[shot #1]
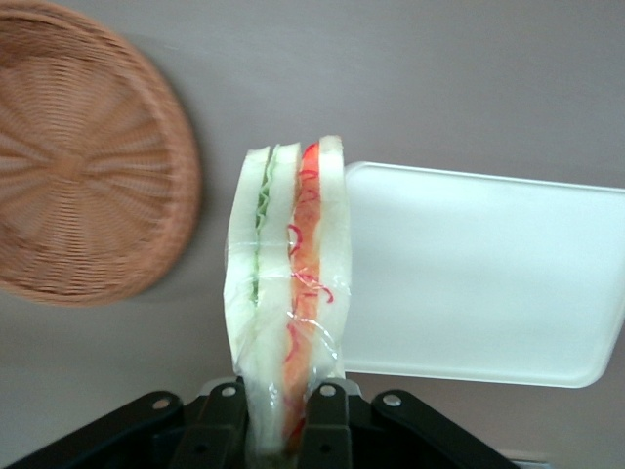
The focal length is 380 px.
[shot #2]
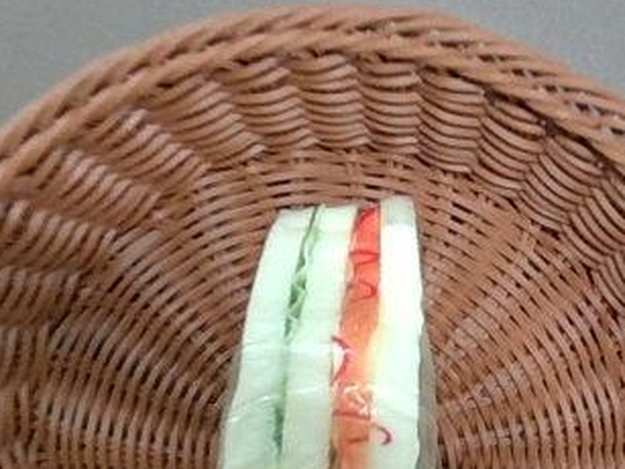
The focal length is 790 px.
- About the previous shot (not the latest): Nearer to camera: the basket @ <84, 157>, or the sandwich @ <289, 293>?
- The sandwich
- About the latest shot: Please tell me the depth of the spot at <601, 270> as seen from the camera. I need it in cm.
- 26.3 centimetres
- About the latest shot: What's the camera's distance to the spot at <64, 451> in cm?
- 28.5 centimetres
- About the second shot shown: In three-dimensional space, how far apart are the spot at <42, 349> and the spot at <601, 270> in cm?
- 19.7 centimetres
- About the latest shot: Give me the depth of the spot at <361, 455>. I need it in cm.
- 18.9 centimetres
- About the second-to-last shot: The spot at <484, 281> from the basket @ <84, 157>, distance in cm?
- 47.9 centimetres
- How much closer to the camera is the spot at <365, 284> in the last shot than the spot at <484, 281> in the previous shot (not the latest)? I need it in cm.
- 24.2 centimetres
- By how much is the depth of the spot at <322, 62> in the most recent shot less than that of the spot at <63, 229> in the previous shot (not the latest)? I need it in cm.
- 18.4 centimetres
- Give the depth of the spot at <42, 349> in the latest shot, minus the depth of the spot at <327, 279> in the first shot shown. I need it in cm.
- 15.0 centimetres
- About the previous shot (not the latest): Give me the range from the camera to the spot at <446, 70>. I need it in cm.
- 39.8 centimetres
